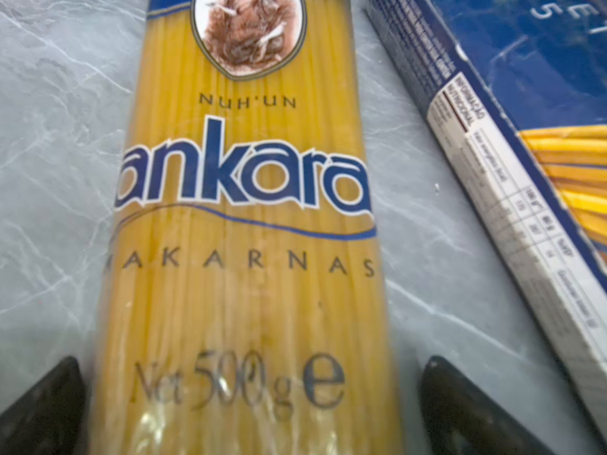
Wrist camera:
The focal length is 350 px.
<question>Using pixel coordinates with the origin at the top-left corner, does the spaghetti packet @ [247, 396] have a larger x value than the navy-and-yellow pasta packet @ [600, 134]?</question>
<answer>no</answer>
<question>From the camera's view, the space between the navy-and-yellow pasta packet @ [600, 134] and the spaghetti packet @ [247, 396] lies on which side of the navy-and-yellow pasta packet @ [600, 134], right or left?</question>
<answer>left</answer>
